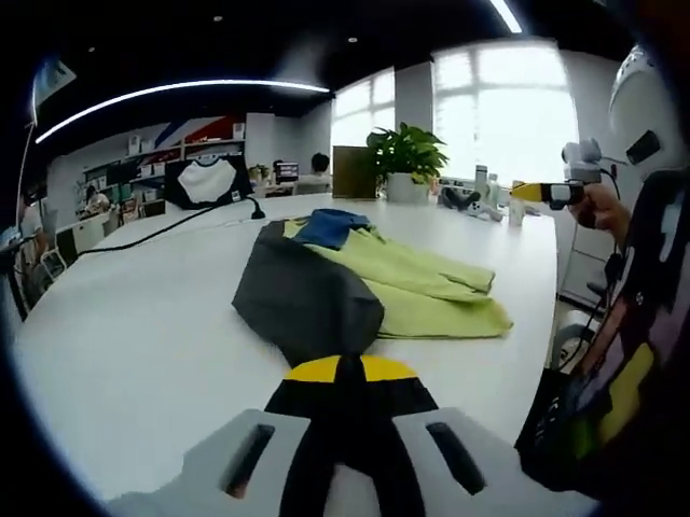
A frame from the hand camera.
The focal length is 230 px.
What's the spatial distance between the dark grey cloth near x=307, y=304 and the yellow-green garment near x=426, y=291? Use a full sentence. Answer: The actual distance between the dark grey cloth near x=307, y=304 and the yellow-green garment near x=426, y=291 is close to 10.3 centimetres.
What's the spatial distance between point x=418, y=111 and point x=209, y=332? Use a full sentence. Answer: The actual distance between point x=418, y=111 and point x=209, y=332 is close to 311.1 centimetres.
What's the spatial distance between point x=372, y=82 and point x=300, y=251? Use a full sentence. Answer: The actual distance between point x=372, y=82 and point x=300, y=251 is close to 391.1 centimetres.
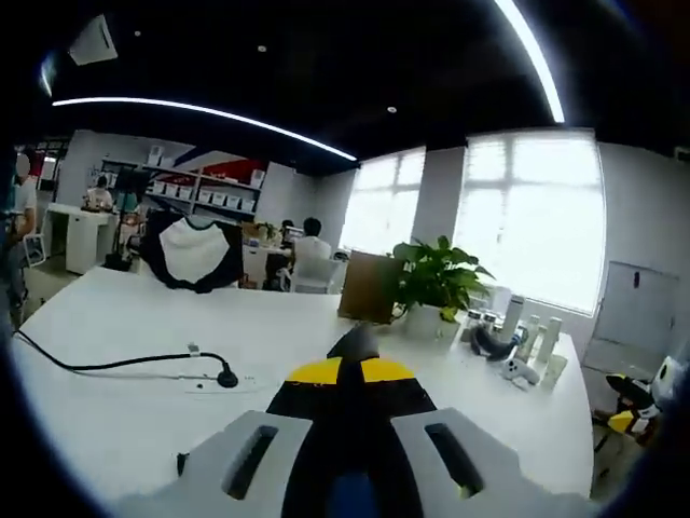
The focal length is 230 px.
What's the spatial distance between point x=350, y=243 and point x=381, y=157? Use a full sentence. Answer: The actual distance between point x=350, y=243 and point x=381, y=157 is close to 166.7 centimetres.
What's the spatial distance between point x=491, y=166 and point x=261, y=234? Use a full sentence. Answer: The actual distance between point x=491, y=166 and point x=261, y=234 is close to 297.9 centimetres.
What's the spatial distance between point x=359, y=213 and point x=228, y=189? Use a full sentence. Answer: The actual distance between point x=359, y=213 and point x=228, y=189 is close to 287.1 centimetres.
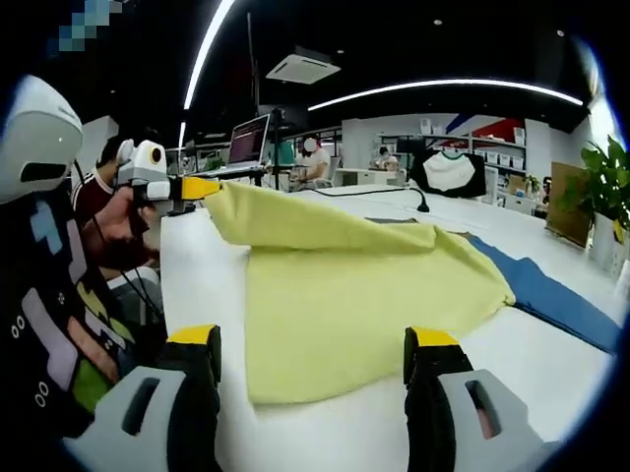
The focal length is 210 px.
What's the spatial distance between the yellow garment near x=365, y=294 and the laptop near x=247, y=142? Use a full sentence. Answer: The actual distance between the yellow garment near x=365, y=294 and the laptop near x=247, y=142 is close to 95.6 centimetres.
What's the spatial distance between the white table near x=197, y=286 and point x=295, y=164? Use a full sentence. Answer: The actual distance between the white table near x=197, y=286 and point x=295, y=164 is close to 197.3 centimetres.
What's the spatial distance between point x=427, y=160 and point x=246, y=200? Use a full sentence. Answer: The actual distance between point x=427, y=160 and point x=246, y=200 is close to 118.0 centimetres.
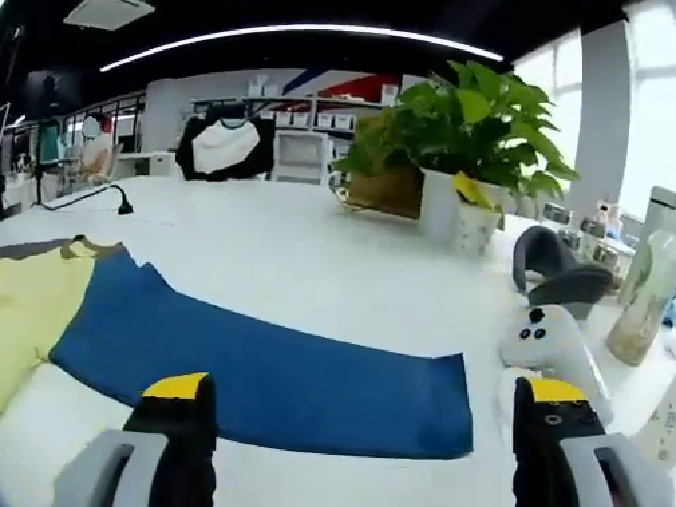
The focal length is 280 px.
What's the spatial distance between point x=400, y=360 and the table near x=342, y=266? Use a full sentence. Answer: The actual distance between point x=400, y=360 and the table near x=342, y=266 is close to 17.5 centimetres.
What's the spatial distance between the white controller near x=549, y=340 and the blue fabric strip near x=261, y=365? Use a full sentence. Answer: The actual distance between the white controller near x=549, y=340 and the blue fabric strip near x=261, y=365 is close to 21.0 centimetres.
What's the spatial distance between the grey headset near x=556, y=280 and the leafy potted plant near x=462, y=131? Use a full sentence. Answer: The actual distance between the grey headset near x=556, y=280 and the leafy potted plant near x=462, y=131 is close to 28.6 centimetres.
